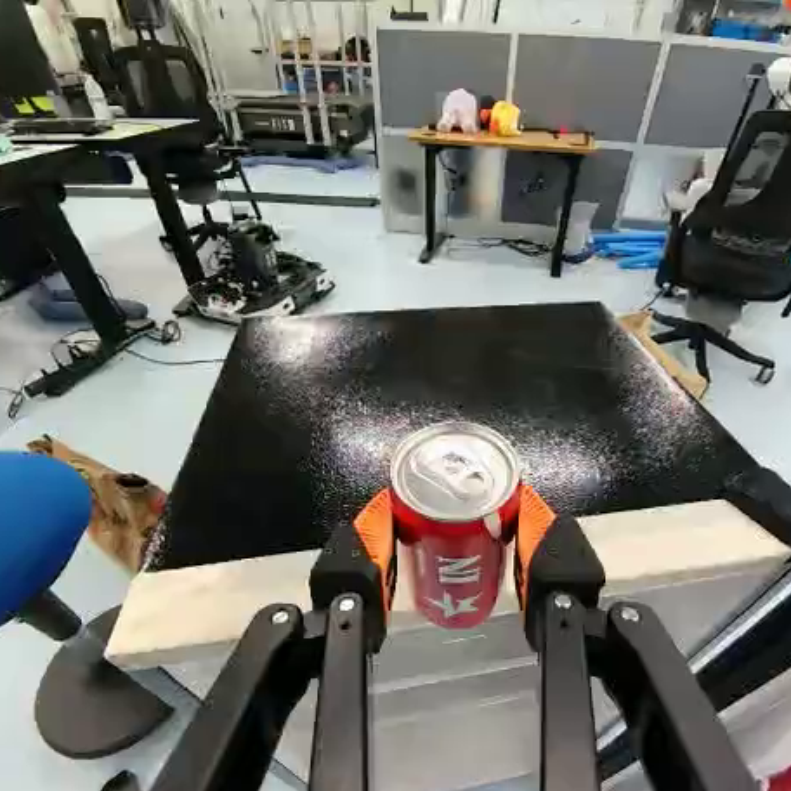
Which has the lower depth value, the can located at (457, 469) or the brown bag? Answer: the can
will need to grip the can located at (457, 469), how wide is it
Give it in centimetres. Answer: approximately 4.7 cm
